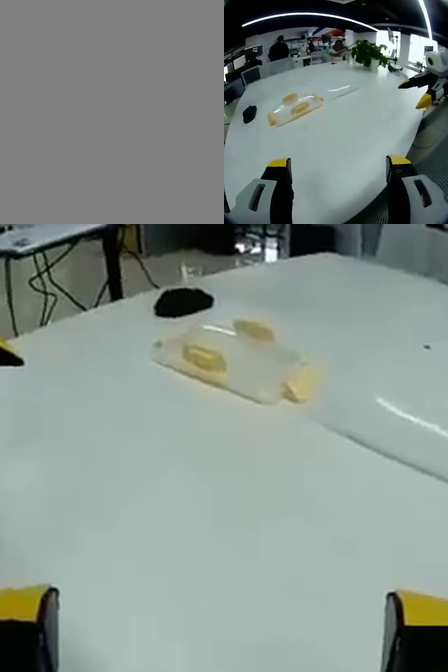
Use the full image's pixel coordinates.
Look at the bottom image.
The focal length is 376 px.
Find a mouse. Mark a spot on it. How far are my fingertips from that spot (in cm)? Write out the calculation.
Where the fingertips would meet: at (245, 563), depth ≈ 12.8 cm
Mouse: at (182, 303), depth ≈ 58.2 cm
Forward = object depth − fingertip depth = 58.2 − 12.8 = 45.4 cm
Right of the fingertips ≈ -6.2 cm
Down from the fingertips ≈ -22.7 cm
Straight-line distance = √(forward² + right² + down²) = √(45.4² + (-6.2)² + (-22.7)²) = 51.1 cm
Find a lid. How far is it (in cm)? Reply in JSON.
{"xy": [411, 440], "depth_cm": 31.7}
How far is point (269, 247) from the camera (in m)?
4.303
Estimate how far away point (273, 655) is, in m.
0.169
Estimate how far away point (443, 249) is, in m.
0.904
